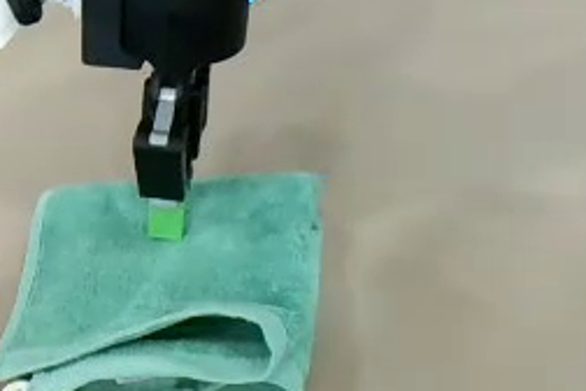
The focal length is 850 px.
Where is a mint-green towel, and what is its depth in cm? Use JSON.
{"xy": [129, 326], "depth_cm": 48.9}
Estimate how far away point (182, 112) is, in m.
0.44
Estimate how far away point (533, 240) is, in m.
0.54
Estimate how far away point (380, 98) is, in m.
0.64
